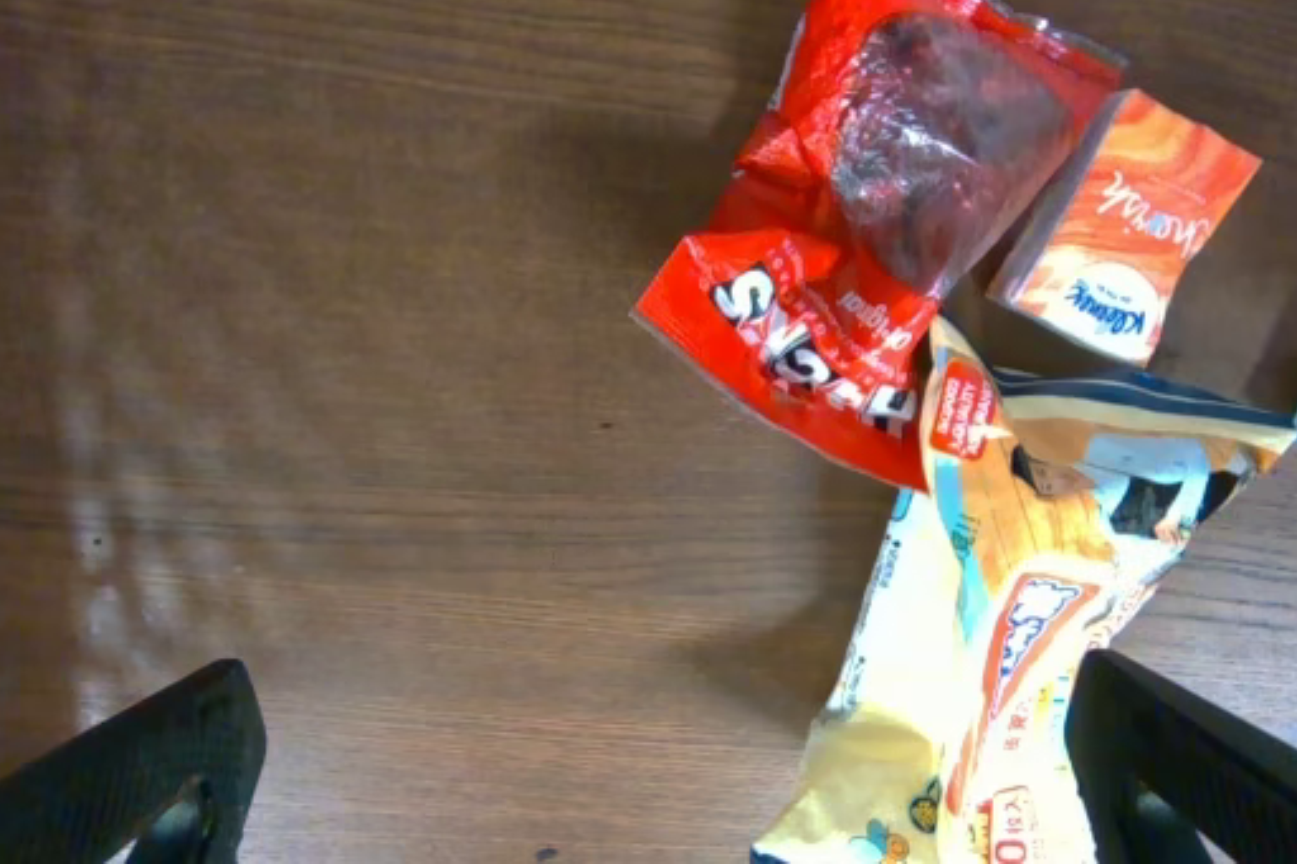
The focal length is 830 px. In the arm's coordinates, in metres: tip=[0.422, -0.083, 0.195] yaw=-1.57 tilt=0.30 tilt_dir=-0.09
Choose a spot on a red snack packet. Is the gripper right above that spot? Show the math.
Red snack packet: pixel (941, 95)
Where the gripper would land: (653, 415)
Error right in the picture ~ 0.083 m
Error up in the picture ~ 0.104 m
Picture right, in the arm's axes = (cos(yaw), sin(yaw)) = (cos(-1.57), sin(-1.57)) = (0.001, -1.000)
Picture up, in the arm's axes = (-sin(yaw), cos(yaw)) = (1.000, 0.001)
Move = error right * picture right + error up * picture up = 0.083 * (0.001, -1.000) + 0.104 * (1.000, 0.001) = (0.104, -0.083) m
Goal = tip + move = (0.422, -0.083) + (0.104, -0.083) = (0.526, -0.166) m
Distance to move = sqrt(0.104**2 + (-0.083)**2) = 0.133 m
Lined up (within 0.02 m)? 0.133 >= 0.02, so no
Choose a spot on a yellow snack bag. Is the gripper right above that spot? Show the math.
Yellow snack bag: pixel (1082, 467)
Where the gripper would land: (653, 415)
Error right in the picture ~ 0.125 m
Error up in the picture ~ -0.004 m
Picture right, in the arm's axes = (cos(yaw), sin(yaw)) = (cos(-1.57), sin(-1.57)) = (0.001, -1.000)
Picture up, in the arm's axes = (-sin(yaw), cos(yaw)) = (1.000, 0.001)
Move = error right * picture right + error up * picture up = 0.125 * (0.001, -1.000) + (-0.004) * (1.000, 0.001) = (-0.004, -0.125) m
Goal = tip + move = (0.422, -0.083) + (-0.004, -0.125) = (0.418, -0.208) m
Distance to move = sqrt((-0.004)**2 + (-0.125)**2) = 0.125 m
Lined up (within 0.02 m)? 0.125 >= 0.02, so no
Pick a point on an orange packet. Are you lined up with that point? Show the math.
Orange packet: pixel (1133, 206)
Where the gripper would land: (653, 415)
Error right in the picture ~ 0.149 m
Error up in the picture ~ 0.074 m
Picture right, in the arm's axes = (cos(yaw), sin(yaw)) = (cos(-1.57), sin(-1.57)) = (0.001, -1.000)
Picture up, in the arm's axes = (-sin(yaw), cos(yaw)) = (1.000, 0.001)
Move = error right * picture right + error up * picture up = 0.149 * (0.001, -1.000) + 0.074 * (1.000, 0.001) = (0.074, -0.149) m
Goal = tip + move = (0.422, -0.083) + (0.074, -0.149) = (0.496, -0.232) m
Distance to move = sqrt(0.074**2 + (-0.149)**2) = 0.166 m
Lined up (within 0.02 m)? 0.166 >= 0.02, so no
